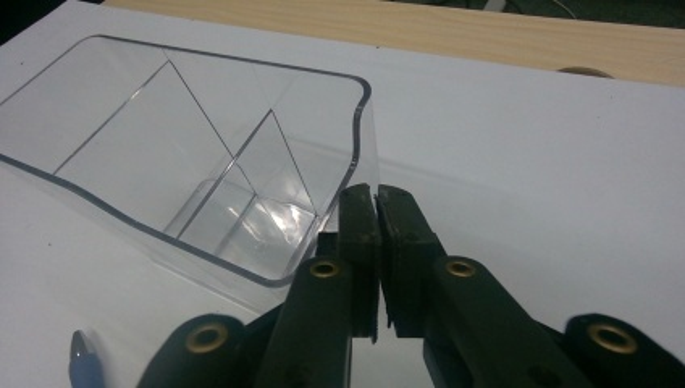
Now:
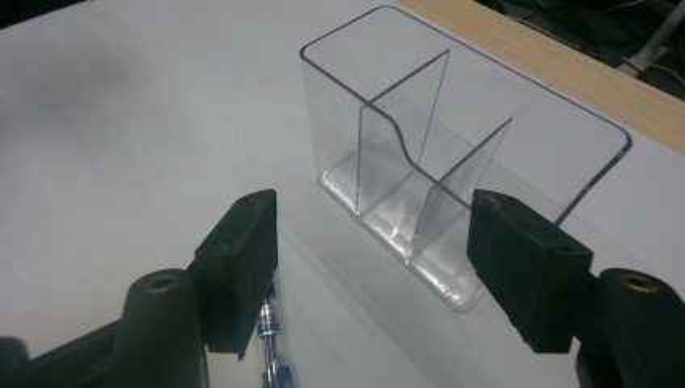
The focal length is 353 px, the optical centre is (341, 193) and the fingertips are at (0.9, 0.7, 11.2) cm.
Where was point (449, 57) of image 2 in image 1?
[176, 65]
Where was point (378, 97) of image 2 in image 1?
[65, 163]
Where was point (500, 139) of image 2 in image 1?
[277, 125]
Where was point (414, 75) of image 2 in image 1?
[122, 107]
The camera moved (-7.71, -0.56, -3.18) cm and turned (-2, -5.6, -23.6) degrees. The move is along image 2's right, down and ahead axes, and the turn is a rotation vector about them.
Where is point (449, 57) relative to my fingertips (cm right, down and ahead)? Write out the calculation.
Match in image 1: (176, 65)
Lens distortion: small
With the camera's turn undone = (176, 65) rotated by (2, 5.6, 23.6) degrees = (278, 8)
Parallax in x = 278 - 449 = -171 px
Pixels from centre = 278 - 341 = -63 px
Depth = (focal length · move right - pixels from centre · move ahead) / parallax = (353 · (-7.71) - (-63) · (-3.18)) / (-171) = (-2721.63 - 200.34) / (-171) = -2921.97 / (-171) = 17.1 cm
Right of the camera = (x - centre x) · depth / focal length = (449 - 341) · 17.1 / 353 = 5.2 cm
Down from the camera = (y - centre y) · depth / focal length = (57 - 193) · 17.1 / 353 = -6.6 cm
Offset = (right, down, depth) - fingertips = (5.2, -6.6, 17.1) - (0.9, 0.7, 11.2) = (4.3, -7.3, 5.9) cm
Between the fingers? no
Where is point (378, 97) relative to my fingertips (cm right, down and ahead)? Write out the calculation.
Match in image 1: (65, 163)
Lens distortion: small
With the camera's turn undone = (65, 163) rotated by (2, 5.6, 23.6) degrees = (149, 58)
Parallax in x = 149 - 378 = -229 px
Pixels from centre = 149 - 341 = -192 px
Depth = (focal length · move right - pixels from centre · move ahead) / parallax = (353 · (-7.71) - (-192) · (-3.18)) / (-229) = (-2721.63 - 610.56) / (-229) = -3332.19 / (-229) = 14.6 cm
Right of the camera = (x - centre x) · depth / focal length = (378 - 341) · 14.6 / 353 = 1.5 cm
Down from the camera = (y - centre y) · depth / focal length = (97 - 193) · 14.6 / 353 = -4.0 cm
Offset = (right, down, depth) - fingertips = (1.5, -4.0, 14.6) - (0.9, 0.7, 11.2) = (0.6, -4.7, 3.4) cm
Between the fingers? no
